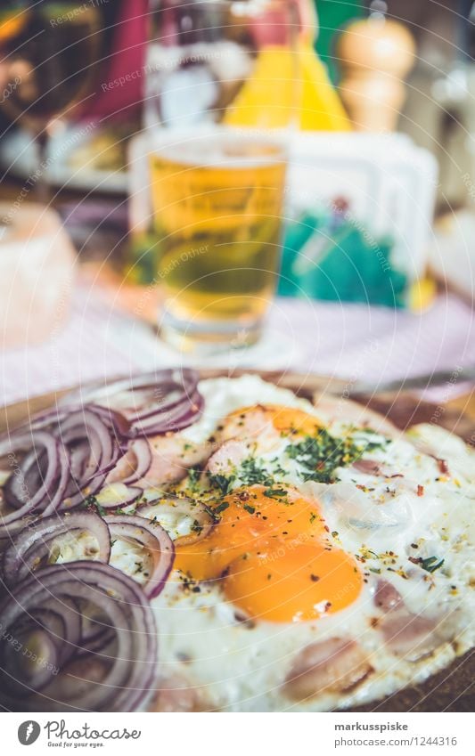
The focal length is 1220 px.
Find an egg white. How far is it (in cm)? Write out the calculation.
Pixel: (361, 532)
Edges: (187, 685), (470, 452)
Size in pixels = sqrt((470 - 187)**2 + (685 - 452)**2) = 367 px
True size ~ 13.3 cm
Depth = focal length * true size / size in pixels = 1220 * 13.3 / 367 = 44.2 cm
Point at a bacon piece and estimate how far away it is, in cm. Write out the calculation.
Pixel: (326, 669)
Edges: (283, 685), (365, 654)
Size in pixels = sqrt((365 - 283)**2 + (685 - 654)**2) = 88 px
True size ~ 3.0 cm
Depth = focal length * true size / size in pixels = 1220 * 3.0 / 88 = 41.6 cm
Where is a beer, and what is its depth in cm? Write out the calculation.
Pixel: (217, 228)
Edges: (214, 337), (219, 130)
Size in pixels = sqrt((219 - 214)**2 + (337 - 130)**2) = 207 px
True size ~ 11.2 cm
Depth = focal length * true size / size in pixels = 1220 * 11.2 / 207 = 66.0 cm
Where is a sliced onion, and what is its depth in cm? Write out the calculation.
Pixel: (147, 402)
Edges: (67, 402), (202, 398)
Size in pixels = sqrt((202 - 67)**2 + (402 - 398)**2) = 135 px
True size ~ 6.1 cm
Depth = focal length * true size / size in pixels = 1220 * 6.1 / 135 = 55.1 cm
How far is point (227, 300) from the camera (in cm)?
66.9
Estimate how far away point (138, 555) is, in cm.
45.4
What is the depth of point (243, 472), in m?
0.497
